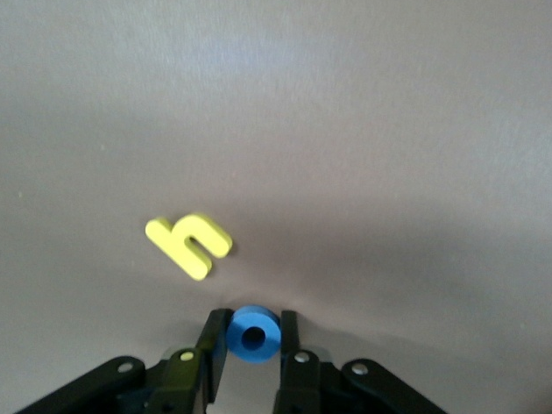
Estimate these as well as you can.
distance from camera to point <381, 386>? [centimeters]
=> It's about 10.1 centimeters away.
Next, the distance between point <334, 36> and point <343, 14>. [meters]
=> It comes to 0.009 meters.
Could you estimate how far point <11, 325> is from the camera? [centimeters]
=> Its depth is about 17.0 centimeters.
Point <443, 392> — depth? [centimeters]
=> Its depth is about 15.7 centimeters.
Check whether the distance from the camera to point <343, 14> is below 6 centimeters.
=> Nope
